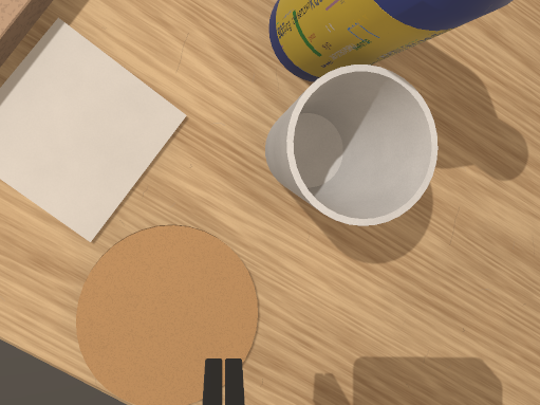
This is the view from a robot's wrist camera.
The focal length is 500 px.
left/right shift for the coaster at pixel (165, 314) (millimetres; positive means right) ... -32
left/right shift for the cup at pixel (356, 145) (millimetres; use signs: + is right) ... 74
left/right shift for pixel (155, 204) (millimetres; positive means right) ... -38
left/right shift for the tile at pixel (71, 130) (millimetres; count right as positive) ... -81
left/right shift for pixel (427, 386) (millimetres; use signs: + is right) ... 123
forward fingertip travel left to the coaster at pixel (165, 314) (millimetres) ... 140
